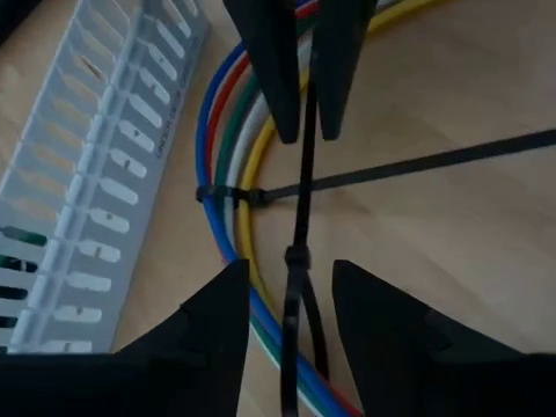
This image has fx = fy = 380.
camera depth of pixel (132, 320) ... 17.5 centimetres.
pixel (185, 61) range from camera ... 20.6 centimetres.
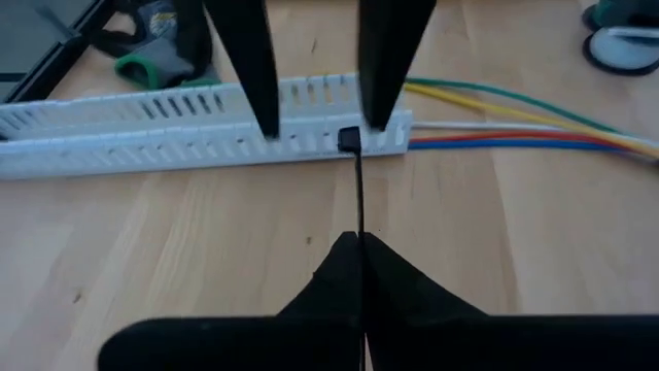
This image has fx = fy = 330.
camera depth of the white slotted channel located at (185, 130) ... 26.1 centimetres.
pixel (430, 49) range from camera ... 35.7 centimetres.
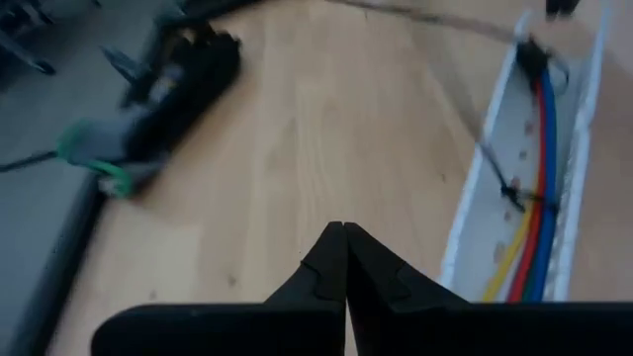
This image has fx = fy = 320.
camera depth of pixel (382, 43) ... 33.8 centimetres.
pixel (26, 29) range from camera ... 304.9 centimetres.
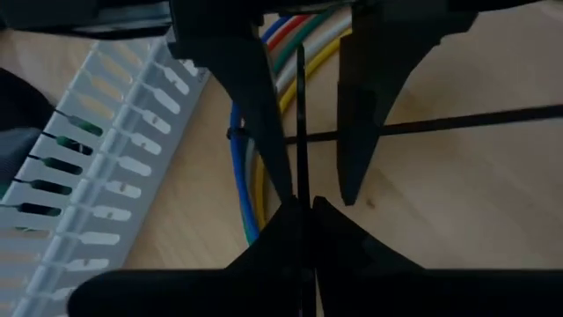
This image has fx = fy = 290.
camera depth of the white slotted channel located at (97, 167) ... 14.0 centimetres.
pixel (545, 224) range from camera ... 12.7 centimetres.
